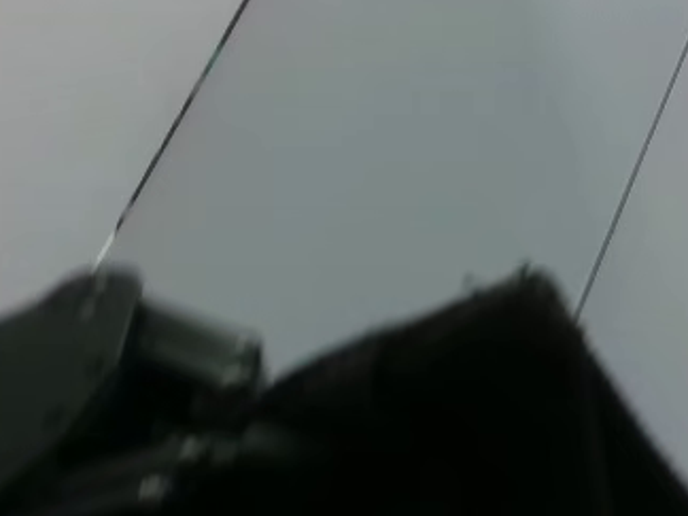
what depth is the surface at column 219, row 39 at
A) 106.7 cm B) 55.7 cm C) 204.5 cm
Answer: A) 106.7 cm
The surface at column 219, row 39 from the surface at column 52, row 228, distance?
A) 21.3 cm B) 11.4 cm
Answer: A) 21.3 cm
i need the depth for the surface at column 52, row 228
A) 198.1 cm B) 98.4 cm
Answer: B) 98.4 cm
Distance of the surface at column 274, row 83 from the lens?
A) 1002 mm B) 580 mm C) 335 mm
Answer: A) 1002 mm
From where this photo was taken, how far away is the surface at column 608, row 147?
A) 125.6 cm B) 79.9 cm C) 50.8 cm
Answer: B) 79.9 cm
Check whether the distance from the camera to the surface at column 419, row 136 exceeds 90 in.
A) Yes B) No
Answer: B) No
